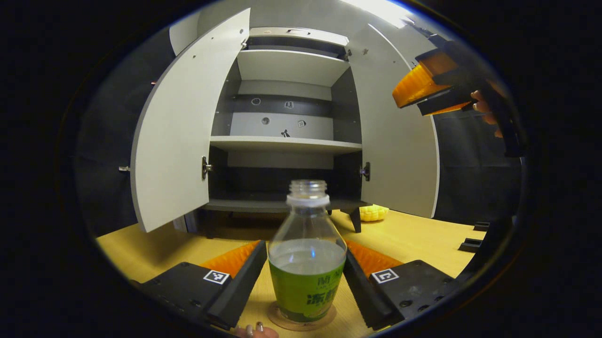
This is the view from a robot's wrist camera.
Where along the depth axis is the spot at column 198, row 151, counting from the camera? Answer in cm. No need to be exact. approx. 30cm
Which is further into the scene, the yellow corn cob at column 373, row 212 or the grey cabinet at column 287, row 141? the yellow corn cob
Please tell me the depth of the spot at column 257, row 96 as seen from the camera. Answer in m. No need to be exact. approx. 0.64m
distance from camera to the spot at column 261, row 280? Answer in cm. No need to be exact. approx. 25cm
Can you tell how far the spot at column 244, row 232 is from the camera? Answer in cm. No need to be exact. approx. 49cm
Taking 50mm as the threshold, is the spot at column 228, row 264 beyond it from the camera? yes
